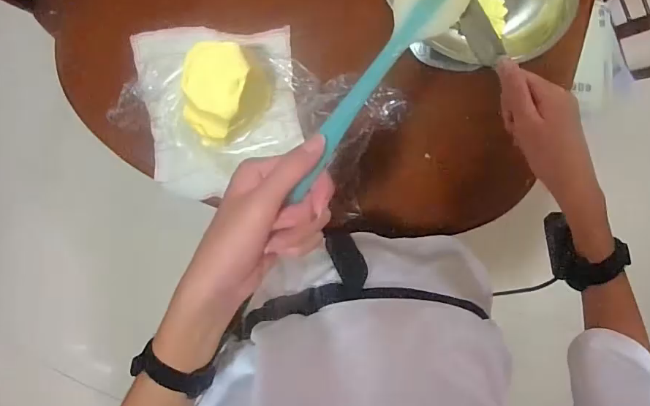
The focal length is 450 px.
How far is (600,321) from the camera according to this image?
1.162ft

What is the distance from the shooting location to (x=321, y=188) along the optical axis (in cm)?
31.6

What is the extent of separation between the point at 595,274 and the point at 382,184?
0.33m

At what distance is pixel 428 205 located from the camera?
2.043 feet

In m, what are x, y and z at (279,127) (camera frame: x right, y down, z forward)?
(-0.063, -0.100, 0.599)

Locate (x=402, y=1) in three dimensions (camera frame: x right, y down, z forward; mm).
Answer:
(57, -159, 326)

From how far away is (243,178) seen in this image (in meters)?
0.31

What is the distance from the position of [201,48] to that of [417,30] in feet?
1.00

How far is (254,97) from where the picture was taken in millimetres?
573

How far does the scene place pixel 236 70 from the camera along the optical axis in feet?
1.70

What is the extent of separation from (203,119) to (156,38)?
0.17 m

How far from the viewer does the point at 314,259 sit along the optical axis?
508 mm

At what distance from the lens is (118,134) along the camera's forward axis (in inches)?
24.36

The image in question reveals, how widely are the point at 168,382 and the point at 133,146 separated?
414 mm

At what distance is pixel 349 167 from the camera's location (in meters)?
0.60

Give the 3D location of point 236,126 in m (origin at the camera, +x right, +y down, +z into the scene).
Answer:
(-0.116, -0.095, 0.564)
